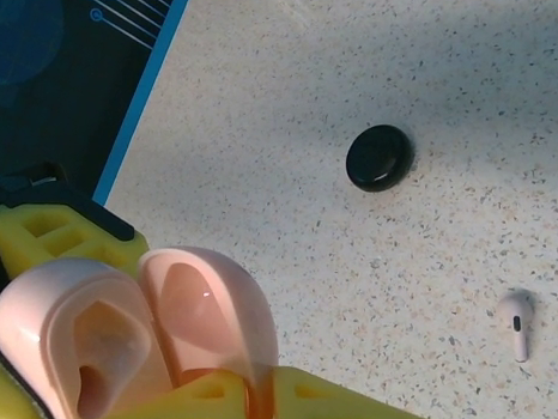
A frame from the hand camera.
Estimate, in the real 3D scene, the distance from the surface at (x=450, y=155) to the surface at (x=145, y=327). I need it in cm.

27.3 cm

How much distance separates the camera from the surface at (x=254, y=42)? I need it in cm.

52.2 cm

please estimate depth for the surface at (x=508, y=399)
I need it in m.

0.246 m

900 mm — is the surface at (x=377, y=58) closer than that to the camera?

yes

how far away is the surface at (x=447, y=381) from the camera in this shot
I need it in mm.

269 mm

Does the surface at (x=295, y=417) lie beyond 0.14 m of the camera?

no

